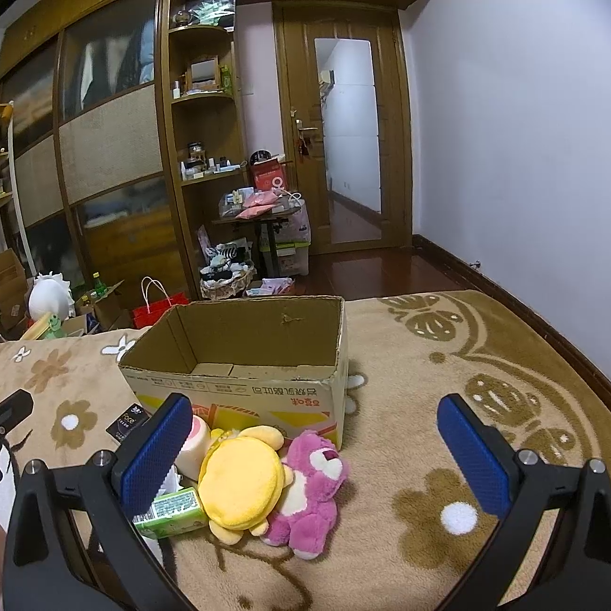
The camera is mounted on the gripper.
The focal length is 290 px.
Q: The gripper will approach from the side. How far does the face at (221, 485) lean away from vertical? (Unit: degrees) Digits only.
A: 70
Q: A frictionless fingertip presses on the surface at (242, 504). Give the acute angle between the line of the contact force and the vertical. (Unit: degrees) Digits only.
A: 26
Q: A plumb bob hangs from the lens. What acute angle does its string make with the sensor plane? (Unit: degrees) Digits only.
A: 29
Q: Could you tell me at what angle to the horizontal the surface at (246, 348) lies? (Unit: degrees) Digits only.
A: 88
